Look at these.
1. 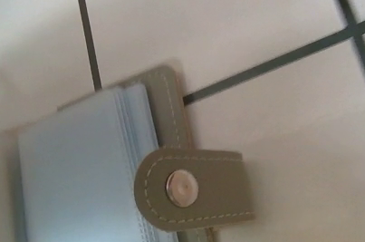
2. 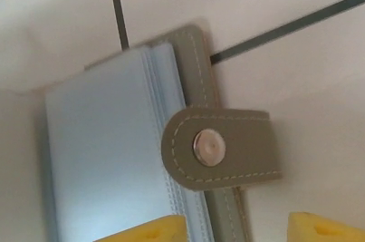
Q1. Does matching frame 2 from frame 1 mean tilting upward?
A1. No.

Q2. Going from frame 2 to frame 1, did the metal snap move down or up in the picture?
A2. Down.

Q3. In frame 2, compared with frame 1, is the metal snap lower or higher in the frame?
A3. Higher.

